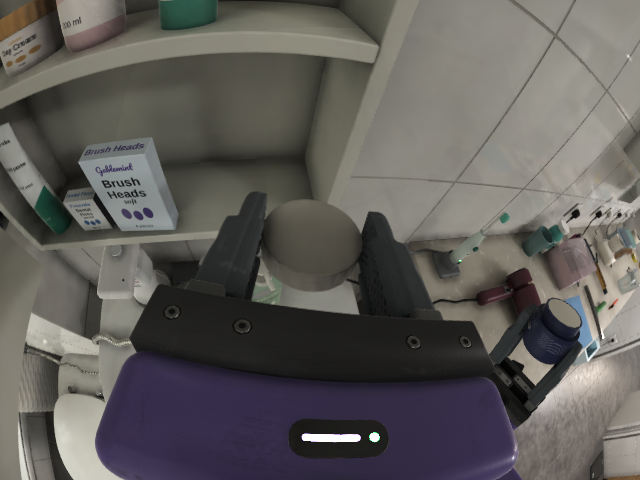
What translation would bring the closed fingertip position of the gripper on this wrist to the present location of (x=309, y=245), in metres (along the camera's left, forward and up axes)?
(0.002, -0.012, -0.012)

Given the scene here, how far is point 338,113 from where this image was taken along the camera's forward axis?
0.704ft

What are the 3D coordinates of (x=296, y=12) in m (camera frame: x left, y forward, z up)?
(0.017, 0.151, 0.169)

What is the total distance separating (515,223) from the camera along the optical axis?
70.9cm

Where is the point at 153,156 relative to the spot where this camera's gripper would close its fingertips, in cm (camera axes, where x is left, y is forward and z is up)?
(13.6, 3.7, 6.0)

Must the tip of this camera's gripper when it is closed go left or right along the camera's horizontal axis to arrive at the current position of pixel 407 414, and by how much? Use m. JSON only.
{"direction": "right", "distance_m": 0.021}

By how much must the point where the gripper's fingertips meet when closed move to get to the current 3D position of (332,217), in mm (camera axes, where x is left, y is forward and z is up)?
(-11, 5, 4)

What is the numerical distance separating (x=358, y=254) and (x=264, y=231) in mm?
52

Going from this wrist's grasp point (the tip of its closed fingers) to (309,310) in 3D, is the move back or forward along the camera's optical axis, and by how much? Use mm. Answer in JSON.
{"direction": "back", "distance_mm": 86}

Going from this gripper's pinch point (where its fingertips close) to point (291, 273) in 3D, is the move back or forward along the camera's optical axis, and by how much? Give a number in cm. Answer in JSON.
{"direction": "back", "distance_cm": 2.1}

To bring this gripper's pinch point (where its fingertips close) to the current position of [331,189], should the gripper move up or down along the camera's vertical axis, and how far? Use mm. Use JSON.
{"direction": "up", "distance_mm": 38}

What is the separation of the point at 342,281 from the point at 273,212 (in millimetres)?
55

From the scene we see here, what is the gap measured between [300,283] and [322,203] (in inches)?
2.16

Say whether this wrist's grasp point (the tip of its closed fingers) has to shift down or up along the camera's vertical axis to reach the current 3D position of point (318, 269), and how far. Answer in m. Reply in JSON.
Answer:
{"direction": "down", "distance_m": 0.024}

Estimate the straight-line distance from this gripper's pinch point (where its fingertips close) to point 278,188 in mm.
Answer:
179

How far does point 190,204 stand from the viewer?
284 mm

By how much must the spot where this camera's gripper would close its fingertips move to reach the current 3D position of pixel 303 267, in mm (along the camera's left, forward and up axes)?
(5, -22, -23)

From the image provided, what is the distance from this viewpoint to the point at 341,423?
43 millimetres

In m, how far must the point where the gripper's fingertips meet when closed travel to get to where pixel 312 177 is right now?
0.18

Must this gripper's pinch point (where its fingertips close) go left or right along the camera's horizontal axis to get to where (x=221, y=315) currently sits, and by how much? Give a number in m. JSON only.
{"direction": "left", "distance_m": 0.020}
